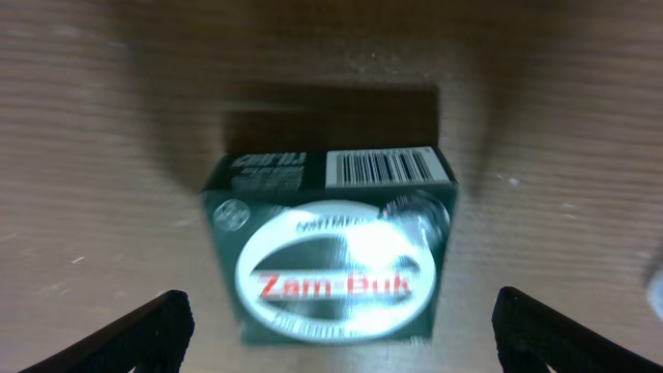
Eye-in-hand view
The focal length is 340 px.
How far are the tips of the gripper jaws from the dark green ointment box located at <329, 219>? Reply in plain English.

The distance from the fingertips to the dark green ointment box located at <329, 219> is 2.9 cm.

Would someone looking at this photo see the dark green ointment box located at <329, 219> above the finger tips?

Yes.

